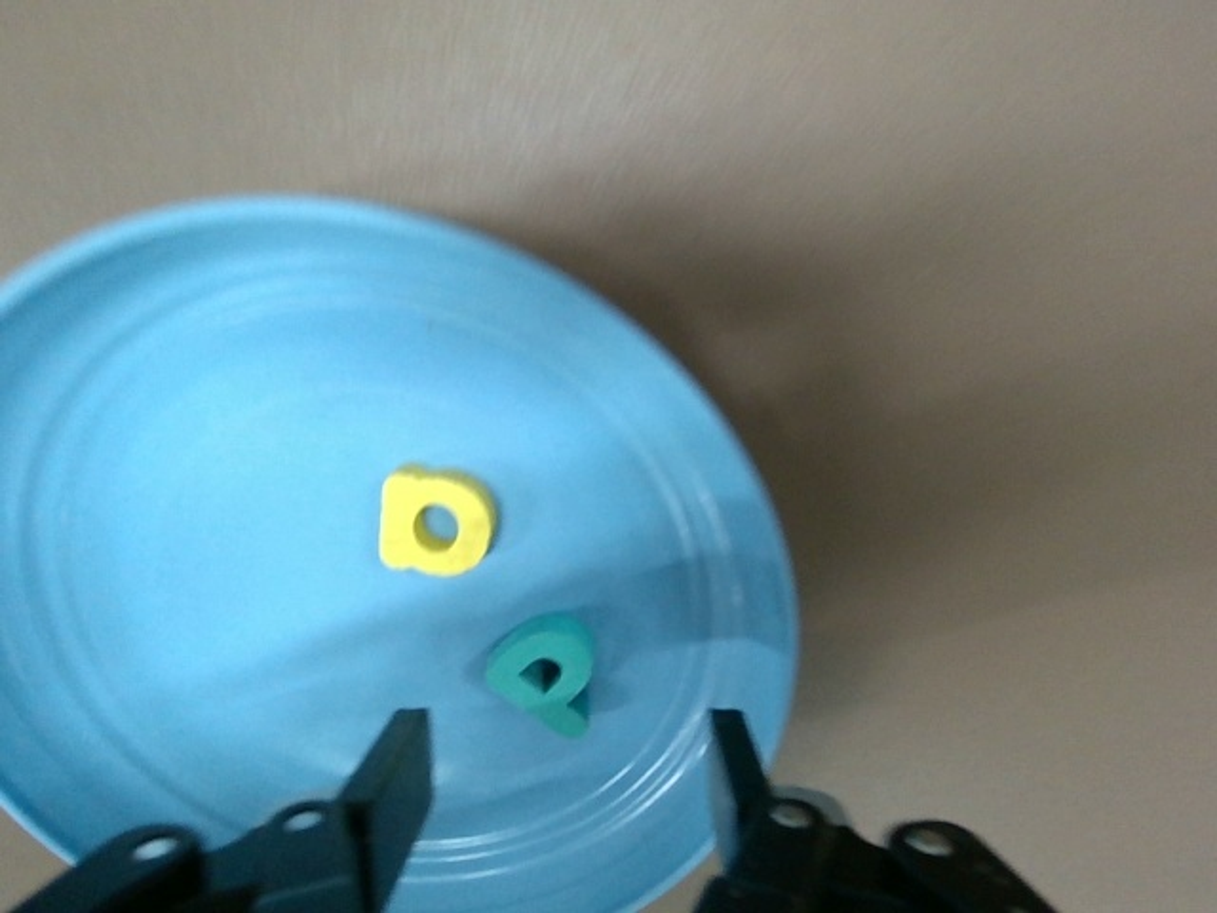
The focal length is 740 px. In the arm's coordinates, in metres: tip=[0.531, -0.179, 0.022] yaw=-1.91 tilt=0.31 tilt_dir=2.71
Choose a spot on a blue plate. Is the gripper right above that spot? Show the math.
Blue plate: pixel (193, 381)
Spot straight below the gripper: (573, 692)
Gap right in the picture ≈ -0.079 m
Gap up in the picture ≈ 0.078 m
Picture right, in the arm's axes = (cos(yaw), sin(yaw)) = (cos(-1.91), sin(-1.91)) = (-0.333, -0.943)
Picture up, in the arm's axes = (-sin(yaw), cos(yaw)) = (0.943, -0.333)
Move = gap right × picture right + gap up × picture up = -0.079 × (-0.333, -0.943) + 0.078 × (0.943, -0.333) = (0.100, 0.049) m
Target = tip + move = (0.531, -0.179) + (0.100, 0.049) = (0.631, -0.130) m
Length of the move = √(0.100² + 0.049²) = 0.111 m
Lined up (within 0.02 m)? 0.111 ≥ 0.02, so no
